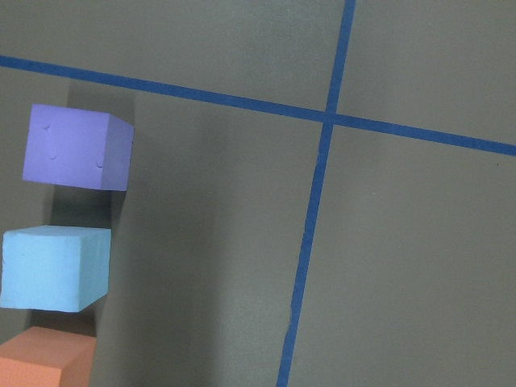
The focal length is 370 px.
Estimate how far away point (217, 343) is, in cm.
34.9
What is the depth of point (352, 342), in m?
0.35
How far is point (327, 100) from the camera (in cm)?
35.1
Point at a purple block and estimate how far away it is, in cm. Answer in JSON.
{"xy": [77, 148], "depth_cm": 28.7}
